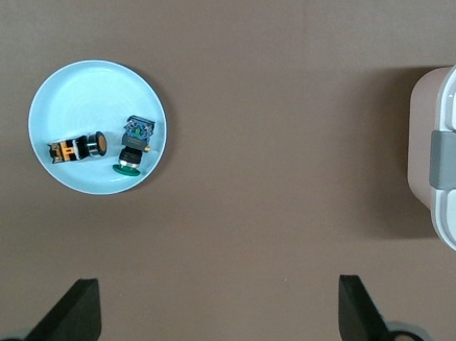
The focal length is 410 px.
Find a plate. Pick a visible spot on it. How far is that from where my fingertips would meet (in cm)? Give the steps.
Where the fingertips would meet: at (222, 284), depth ≈ 16.4 cm
Plate: at (88, 96), depth ≈ 55.6 cm
Ahead = object depth - fingertip depth = 55.6 - 16.4 = 39.2 cm
Right of the fingertips ≈ -21.0 cm
Down from the fingertips ≈ -11.1 cm
Straight-line distance = √(ahead² + right² + down²) = √(39.2² + (-21.0)² + (-11.1)²) = 45.8 cm
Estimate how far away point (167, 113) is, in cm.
56.6
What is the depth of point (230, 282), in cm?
60.8
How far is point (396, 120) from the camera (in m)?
0.579
